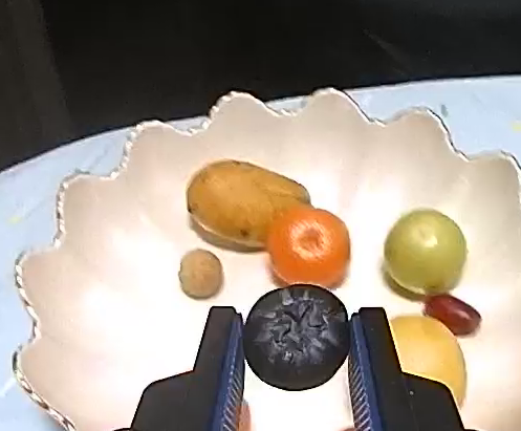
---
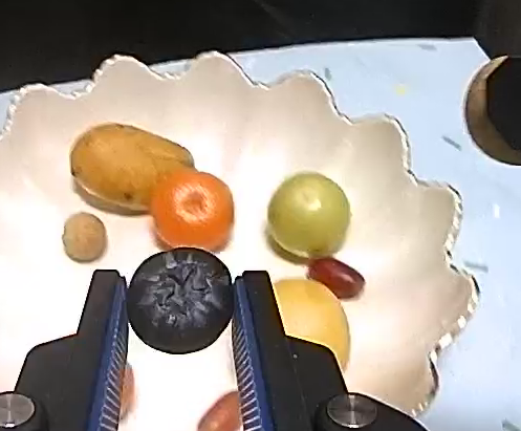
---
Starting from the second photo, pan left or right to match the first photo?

left

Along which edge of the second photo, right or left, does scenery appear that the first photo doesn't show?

right

